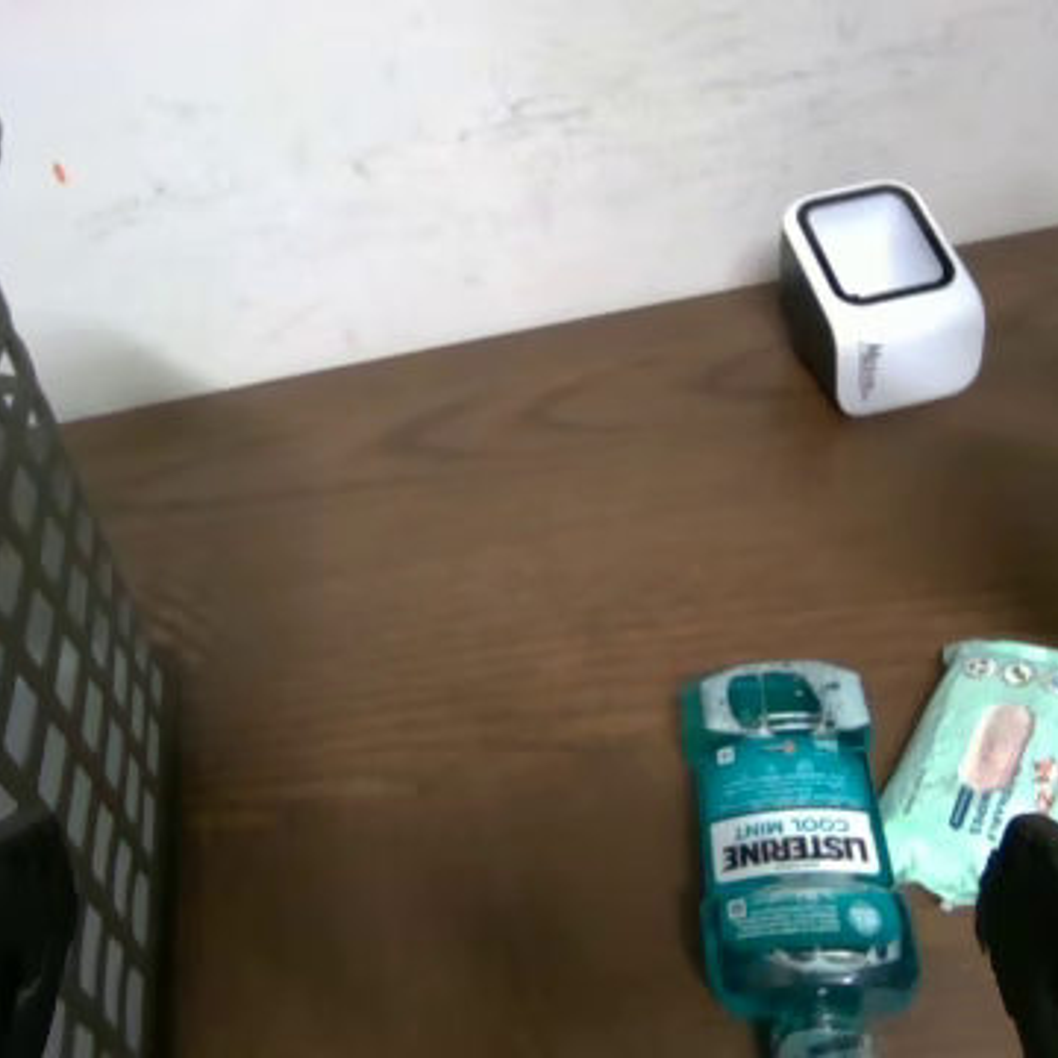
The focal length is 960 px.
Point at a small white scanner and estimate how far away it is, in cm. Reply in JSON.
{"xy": [880, 298], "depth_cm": 52.9}
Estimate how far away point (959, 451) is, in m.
0.526
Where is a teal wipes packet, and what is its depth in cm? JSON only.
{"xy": [1035, 706], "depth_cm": 37.2}
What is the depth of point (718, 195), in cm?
62.9
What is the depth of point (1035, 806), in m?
0.347
